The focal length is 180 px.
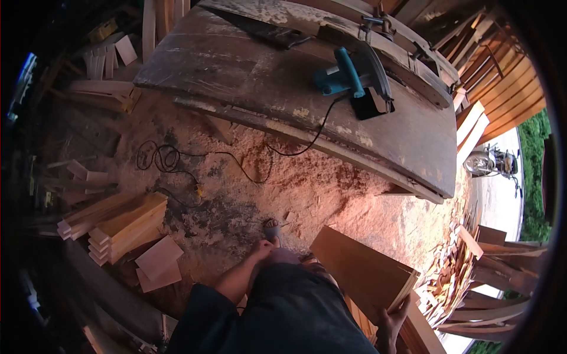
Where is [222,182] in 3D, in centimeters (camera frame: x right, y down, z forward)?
(-42.8, 1.7, 133.5)

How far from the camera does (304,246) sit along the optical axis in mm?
1341

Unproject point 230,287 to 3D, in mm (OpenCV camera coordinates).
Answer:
(-122, 268, 384)

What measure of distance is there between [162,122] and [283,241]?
148.0cm

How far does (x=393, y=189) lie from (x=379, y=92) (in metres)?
0.787

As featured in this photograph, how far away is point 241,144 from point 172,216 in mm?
818

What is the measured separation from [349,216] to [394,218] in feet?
1.698

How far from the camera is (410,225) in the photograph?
4.655 ft

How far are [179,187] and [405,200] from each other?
2031 mm

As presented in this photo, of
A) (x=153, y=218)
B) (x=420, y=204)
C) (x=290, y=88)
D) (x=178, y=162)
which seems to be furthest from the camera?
(x=420, y=204)

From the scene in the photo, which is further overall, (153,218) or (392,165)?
(153,218)

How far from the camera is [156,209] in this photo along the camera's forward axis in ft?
3.376

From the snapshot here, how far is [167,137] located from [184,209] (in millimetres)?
636

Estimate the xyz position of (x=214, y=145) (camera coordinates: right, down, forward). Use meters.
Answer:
(-0.504, -0.270, 1.334)

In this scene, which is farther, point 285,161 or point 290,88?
point 285,161

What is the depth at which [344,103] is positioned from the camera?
0.542m

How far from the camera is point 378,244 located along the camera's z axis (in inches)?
54.73

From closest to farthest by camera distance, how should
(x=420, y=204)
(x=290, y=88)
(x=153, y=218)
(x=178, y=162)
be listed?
(x=290, y=88)
(x=153, y=218)
(x=178, y=162)
(x=420, y=204)

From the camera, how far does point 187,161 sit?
4.299 feet

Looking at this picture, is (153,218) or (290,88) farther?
(153,218)

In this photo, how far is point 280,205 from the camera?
132.7cm

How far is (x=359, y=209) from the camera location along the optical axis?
133.8 cm

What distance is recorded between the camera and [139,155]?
1307mm
